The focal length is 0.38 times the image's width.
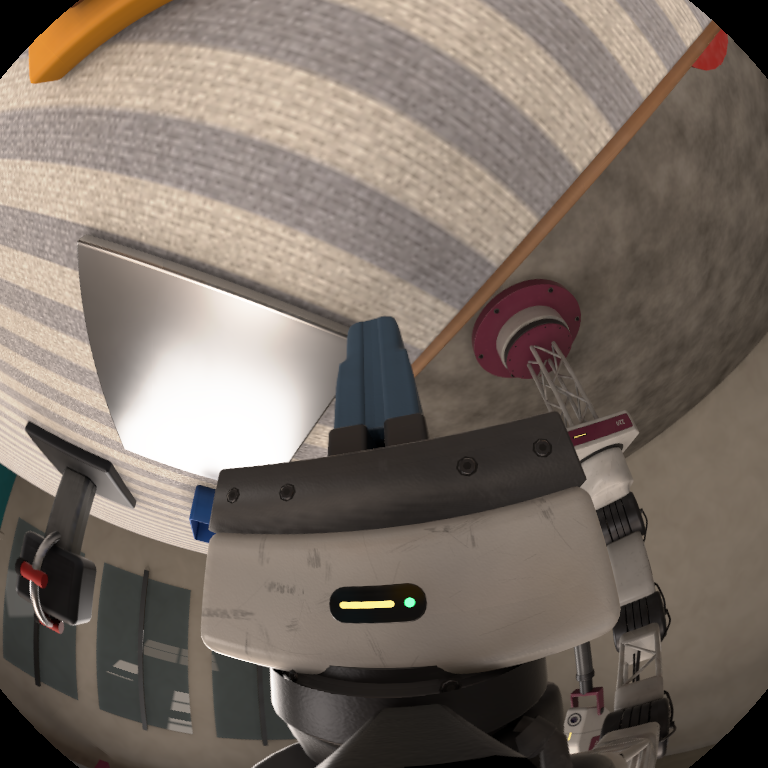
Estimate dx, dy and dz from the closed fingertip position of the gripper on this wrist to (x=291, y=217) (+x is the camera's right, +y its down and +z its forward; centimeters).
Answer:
(-4.7, -7.2, 0.0)

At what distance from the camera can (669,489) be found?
2.163 metres

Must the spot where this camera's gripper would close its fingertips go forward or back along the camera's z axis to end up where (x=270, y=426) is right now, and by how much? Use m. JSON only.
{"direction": "forward", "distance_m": 0.117}

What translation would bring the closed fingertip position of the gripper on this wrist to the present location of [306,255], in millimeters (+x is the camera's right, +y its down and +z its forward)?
(-42, -57, 18)

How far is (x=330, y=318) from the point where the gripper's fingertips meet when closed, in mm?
67

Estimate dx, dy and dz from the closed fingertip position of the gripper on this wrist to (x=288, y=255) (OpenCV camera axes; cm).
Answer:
(-5.2, -5.7, 1.7)

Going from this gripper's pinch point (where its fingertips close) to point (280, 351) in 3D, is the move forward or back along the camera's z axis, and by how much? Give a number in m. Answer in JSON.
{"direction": "forward", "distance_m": 0.054}

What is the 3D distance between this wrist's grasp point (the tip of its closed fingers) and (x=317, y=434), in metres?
0.176

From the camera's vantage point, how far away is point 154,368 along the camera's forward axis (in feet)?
0.603

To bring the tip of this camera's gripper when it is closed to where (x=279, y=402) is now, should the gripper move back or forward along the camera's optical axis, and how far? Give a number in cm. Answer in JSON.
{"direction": "forward", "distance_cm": 9.3}

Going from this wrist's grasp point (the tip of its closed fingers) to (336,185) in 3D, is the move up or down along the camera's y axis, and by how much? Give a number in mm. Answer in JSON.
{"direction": "up", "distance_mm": 83}

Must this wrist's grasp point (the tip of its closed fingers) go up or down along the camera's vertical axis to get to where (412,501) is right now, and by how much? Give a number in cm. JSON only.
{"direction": "down", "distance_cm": 3.9}

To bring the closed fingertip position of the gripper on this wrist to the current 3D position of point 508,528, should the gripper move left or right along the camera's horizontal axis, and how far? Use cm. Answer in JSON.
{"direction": "right", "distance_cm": 2.5}

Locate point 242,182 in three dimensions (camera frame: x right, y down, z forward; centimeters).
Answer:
(-7.1, -10.1, 11.2)

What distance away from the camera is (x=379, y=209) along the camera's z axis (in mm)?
132

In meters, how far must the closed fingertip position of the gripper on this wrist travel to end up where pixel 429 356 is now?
0.101

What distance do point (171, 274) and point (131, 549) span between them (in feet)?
13.945

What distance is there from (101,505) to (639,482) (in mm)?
4644

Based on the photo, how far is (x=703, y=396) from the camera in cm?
199.1

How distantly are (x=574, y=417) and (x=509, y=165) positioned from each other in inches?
89.66
